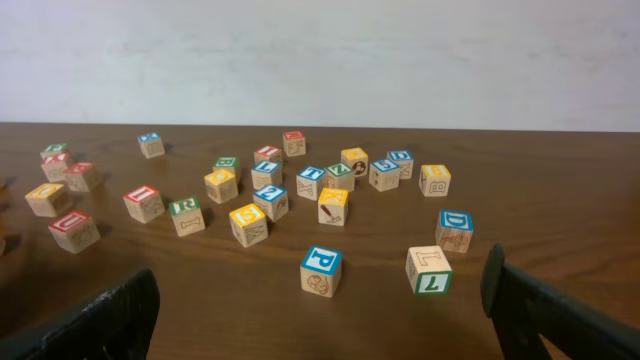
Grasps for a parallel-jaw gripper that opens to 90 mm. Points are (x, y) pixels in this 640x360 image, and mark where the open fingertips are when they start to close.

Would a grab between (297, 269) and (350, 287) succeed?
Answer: Yes

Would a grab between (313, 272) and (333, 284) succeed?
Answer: No

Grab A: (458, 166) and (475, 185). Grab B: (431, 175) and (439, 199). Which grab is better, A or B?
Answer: B

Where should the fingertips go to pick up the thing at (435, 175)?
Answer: [[407, 187], [457, 184]]

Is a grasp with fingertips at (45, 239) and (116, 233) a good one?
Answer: Yes

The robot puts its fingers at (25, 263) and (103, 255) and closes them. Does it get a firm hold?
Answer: No

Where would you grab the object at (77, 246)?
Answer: [[44, 261], [112, 220]]

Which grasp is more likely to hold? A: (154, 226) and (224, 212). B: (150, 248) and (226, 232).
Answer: A

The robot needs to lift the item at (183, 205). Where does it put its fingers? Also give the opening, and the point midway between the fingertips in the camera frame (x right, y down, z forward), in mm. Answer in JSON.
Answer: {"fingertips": [[164, 244], [208, 203]], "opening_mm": 79, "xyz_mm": [-149, 51, 377]}

